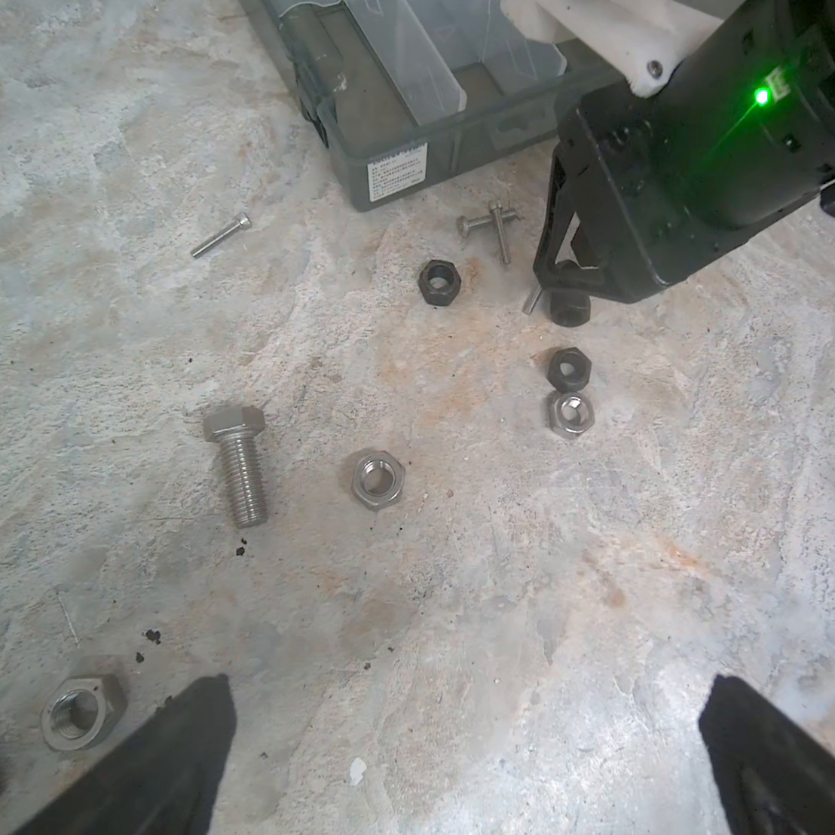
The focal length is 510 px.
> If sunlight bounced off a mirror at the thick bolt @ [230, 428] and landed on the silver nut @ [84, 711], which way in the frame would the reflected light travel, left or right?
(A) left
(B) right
(A)
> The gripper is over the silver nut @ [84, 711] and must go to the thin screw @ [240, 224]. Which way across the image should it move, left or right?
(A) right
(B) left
(A)
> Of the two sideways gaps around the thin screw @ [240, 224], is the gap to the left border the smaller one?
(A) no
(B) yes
(B)
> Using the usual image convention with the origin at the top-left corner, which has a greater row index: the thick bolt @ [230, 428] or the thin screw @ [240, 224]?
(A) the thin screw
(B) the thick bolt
(B)
